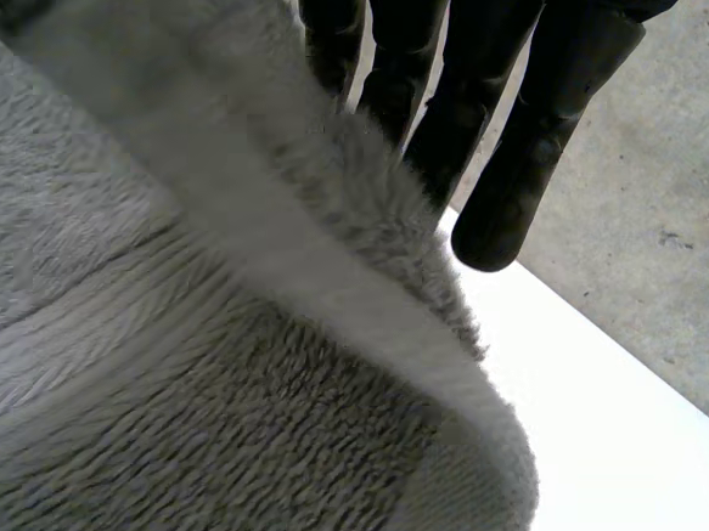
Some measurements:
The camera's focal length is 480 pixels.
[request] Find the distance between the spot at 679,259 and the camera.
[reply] 0.447 m
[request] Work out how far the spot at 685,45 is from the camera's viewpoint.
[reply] 0.414 m
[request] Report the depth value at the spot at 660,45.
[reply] 0.422 m
